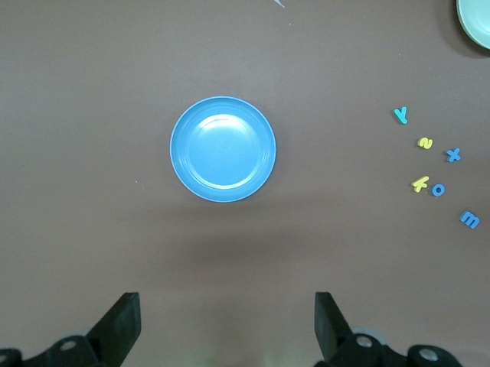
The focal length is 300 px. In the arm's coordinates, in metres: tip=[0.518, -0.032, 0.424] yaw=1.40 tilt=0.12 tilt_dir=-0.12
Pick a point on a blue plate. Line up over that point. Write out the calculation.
Blue plate: at (222, 141)
Going straight down, the gripper lands at: (240, 174)
Error right in the image ≈ -0.033 m
Error up in the image ≈ 0.064 m
Image right, in the arm's axes = (cos(yaw), sin(yaw)) = (cos(1.40), sin(1.40)) = (0.170, 0.985)
Image up, in the arm's axes = (-sin(yaw), cos(yaw)) = (-0.985, 0.170)
Move = error right · image right + error up · image up = -0.033 · (0.170, 0.985) + 0.064 · (-0.985, 0.170) = (-0.069, -0.022) m
Target = tip + move = (0.518, -0.032) + (-0.069, -0.022) = (0.449, -0.054) m
Length of the move = √((-0.069)² + (-0.022)²) = 0.072 m
Lined up before moving (within 0.02 m)? 0.072 ≥ 0.02, so no
